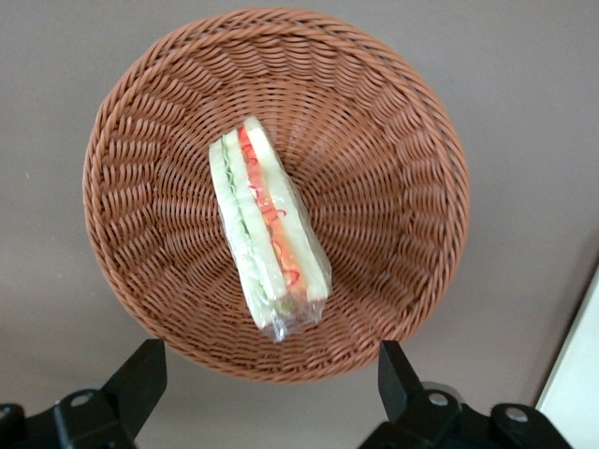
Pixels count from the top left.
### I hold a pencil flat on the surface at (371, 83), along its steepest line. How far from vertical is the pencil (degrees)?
24°

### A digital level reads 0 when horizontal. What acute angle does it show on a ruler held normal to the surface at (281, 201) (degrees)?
50°

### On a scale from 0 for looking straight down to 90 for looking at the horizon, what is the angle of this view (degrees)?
16°

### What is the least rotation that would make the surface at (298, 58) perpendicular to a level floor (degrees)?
26°

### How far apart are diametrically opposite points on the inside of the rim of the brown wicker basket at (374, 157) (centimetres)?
27.2cm

